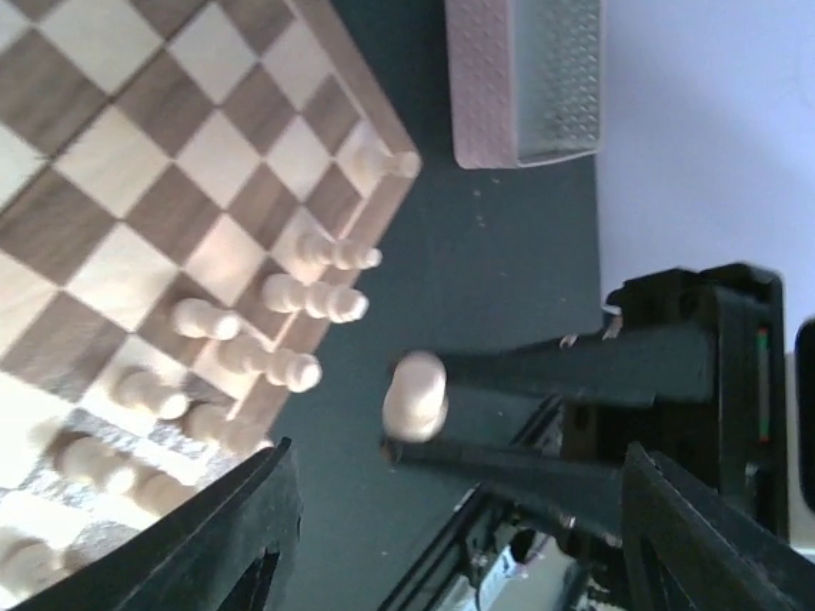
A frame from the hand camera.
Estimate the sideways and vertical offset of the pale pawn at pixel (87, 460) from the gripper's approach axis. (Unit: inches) Left 5.1 inches, down 2.6 inches.
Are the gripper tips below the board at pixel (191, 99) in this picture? Yes.
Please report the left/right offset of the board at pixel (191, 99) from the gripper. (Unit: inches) Left 4.3 inches.
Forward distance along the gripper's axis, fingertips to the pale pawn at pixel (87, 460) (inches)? Around 2.9 inches.
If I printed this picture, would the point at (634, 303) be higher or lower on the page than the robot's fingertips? Higher.
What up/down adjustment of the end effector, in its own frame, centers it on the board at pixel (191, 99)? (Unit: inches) Up 1.7 inches.
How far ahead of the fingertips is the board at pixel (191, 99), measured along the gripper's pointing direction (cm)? Around 15.6 centimetres.
